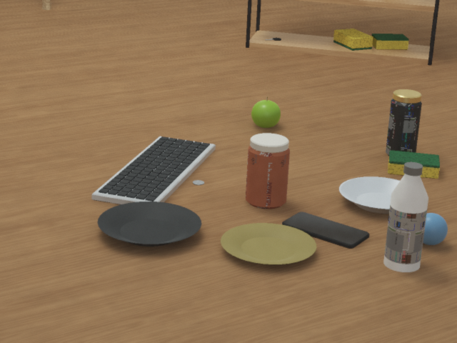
Prompt: I'd like the real length of the jar located at (404, 121), please. I need it in m. Use a full sentence.
Response: Based on the photo, the length of the jar located at (404, 121) is estimated at 0.13 meters.

Prompt: From the image, estimate how long the bottle really is. I need it in m. Use a full sentence.
Response: The physical length of the bottle comes to roughly 0.19 meters.

Prompt: Estimate the bottle's real width, not how big it looks in the image. I need it in m. Use a full sentence.
Response: The breadth of the bottle is about 0.06 meters.

